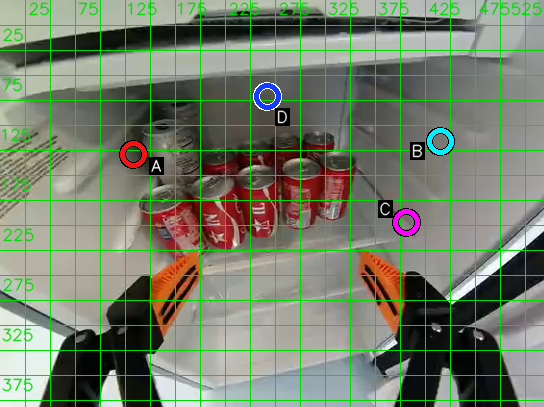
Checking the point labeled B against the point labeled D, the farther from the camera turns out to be the point labeled D.
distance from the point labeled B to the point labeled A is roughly 39.8 cm
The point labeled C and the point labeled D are 35.0 cm apart.
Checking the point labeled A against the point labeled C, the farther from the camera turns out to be the point labeled C.
